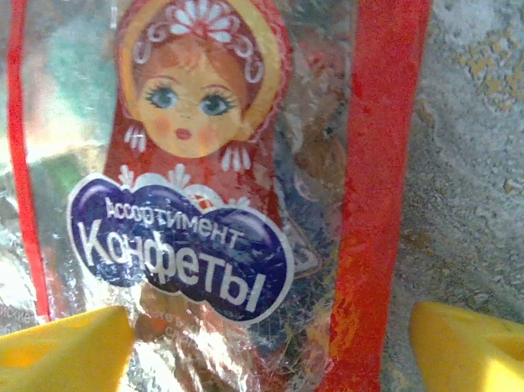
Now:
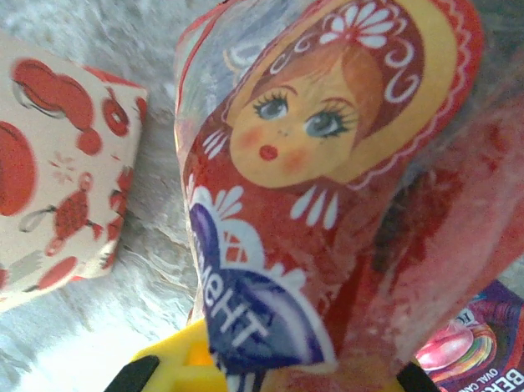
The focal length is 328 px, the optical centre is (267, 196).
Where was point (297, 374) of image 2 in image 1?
on the gripper
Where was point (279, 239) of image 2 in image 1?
moved
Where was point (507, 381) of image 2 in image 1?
out of view
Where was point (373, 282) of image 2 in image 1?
moved
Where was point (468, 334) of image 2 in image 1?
out of view
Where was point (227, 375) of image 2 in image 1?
on the gripper
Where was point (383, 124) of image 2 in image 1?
moved
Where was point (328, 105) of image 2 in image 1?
moved
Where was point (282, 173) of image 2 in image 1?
moved
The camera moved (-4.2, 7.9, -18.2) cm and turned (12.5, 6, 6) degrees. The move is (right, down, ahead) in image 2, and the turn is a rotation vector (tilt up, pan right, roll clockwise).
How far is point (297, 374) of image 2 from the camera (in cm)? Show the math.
Match in image 1: it moves with the camera, so can't triangulate
Estimated depth ≈ 5.1 cm
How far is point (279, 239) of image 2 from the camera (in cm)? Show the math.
Match in image 1: it moved, so can't triangulate
Estimated depth ≈ 5.9 cm
